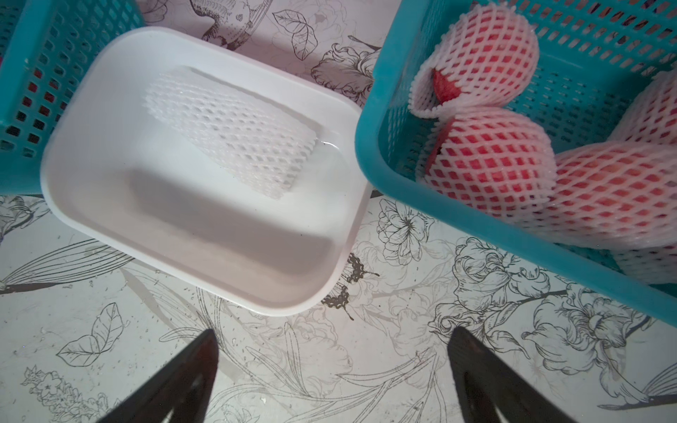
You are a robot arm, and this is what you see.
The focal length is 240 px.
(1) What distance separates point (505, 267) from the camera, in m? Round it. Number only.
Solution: 0.23
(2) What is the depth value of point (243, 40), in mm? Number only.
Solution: 268
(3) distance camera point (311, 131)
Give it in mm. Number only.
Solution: 216
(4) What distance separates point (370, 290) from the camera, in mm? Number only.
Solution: 228
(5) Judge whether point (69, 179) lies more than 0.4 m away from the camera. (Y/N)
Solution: N
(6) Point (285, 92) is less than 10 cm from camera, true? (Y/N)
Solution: N
